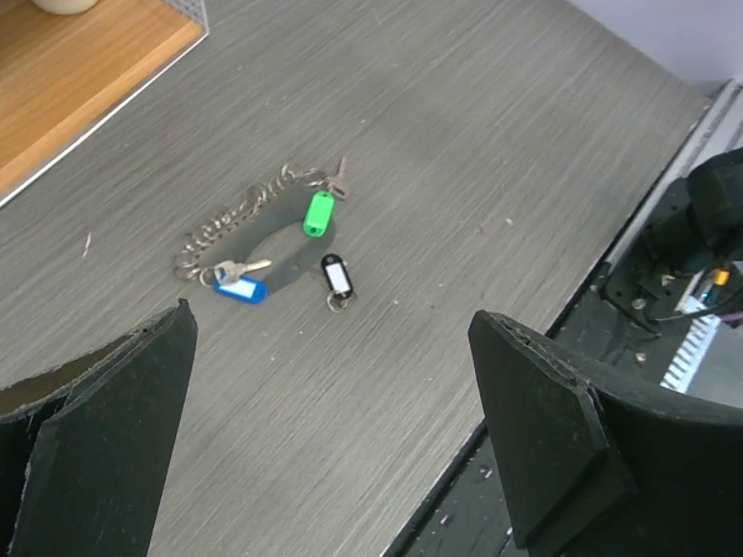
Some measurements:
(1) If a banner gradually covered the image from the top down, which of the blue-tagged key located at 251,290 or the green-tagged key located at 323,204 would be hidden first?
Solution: the green-tagged key
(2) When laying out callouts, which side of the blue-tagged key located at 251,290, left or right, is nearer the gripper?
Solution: right
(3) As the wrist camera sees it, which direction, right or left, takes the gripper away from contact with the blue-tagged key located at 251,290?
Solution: right
